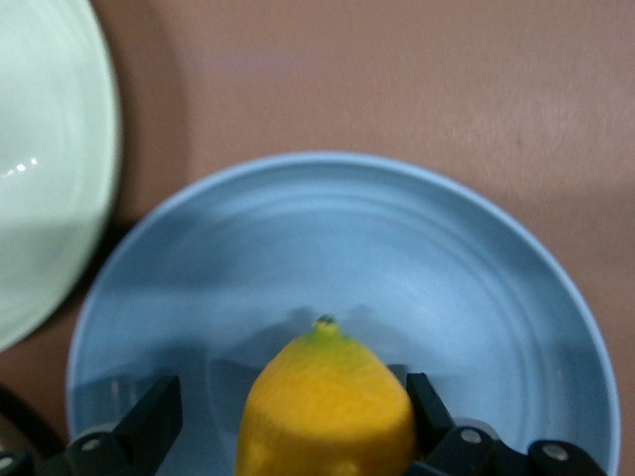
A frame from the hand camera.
closer to camera: the spot at [243, 281] or the spot at [60, 415]?
the spot at [243, 281]

What distance separates the spot at [179, 247] from the spot at [298, 97]?
approximately 7.4 cm

Can you estimate how far the spot at [243, 281] is from the spot at [370, 19]?
approximately 11.1 cm

The spot at [298, 97] is how far from the camera?
approximately 15.0 cm

